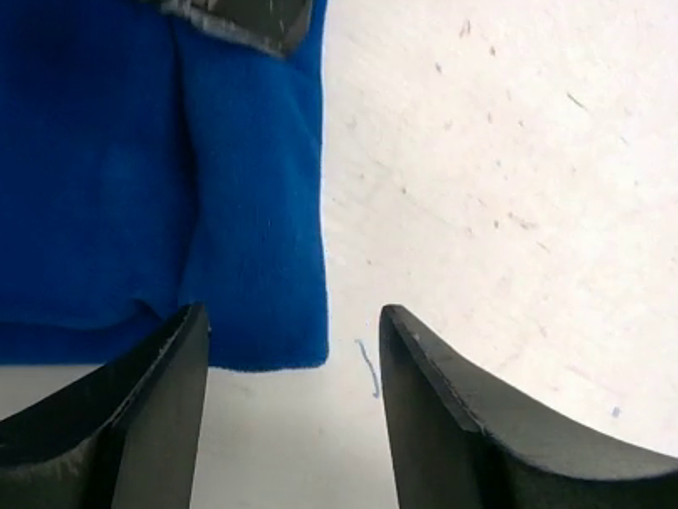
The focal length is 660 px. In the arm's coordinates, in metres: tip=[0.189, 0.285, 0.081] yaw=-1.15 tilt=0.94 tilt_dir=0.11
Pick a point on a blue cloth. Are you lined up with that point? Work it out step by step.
Blue cloth: pixel (7, 163)
Going straight down, the gripper lands at: (252, 310)
Error right in the image ≈ -0.060 m
Error up in the image ≈ 0.039 m
Image right, in the arm's axes = (cos(yaw), sin(yaw)) = (cos(-1.15), sin(-1.15)) = (0.408, -0.913)
Image up, in the arm's axes = (-sin(yaw), cos(yaw)) = (0.913, 0.408)
Move = error right × image right + error up × image up = -0.060 × (0.408, -0.913) + 0.039 × (0.913, 0.408) = (0.011, 0.071) m
Goal = tip + move = (0.189, 0.285) + (0.011, 0.071) = (0.200, 0.356) m
Length of the move = √(0.011² + 0.071²) = 0.072 m
Lined up (within 0.02 m)? 0.072 ≥ 0.02, so no
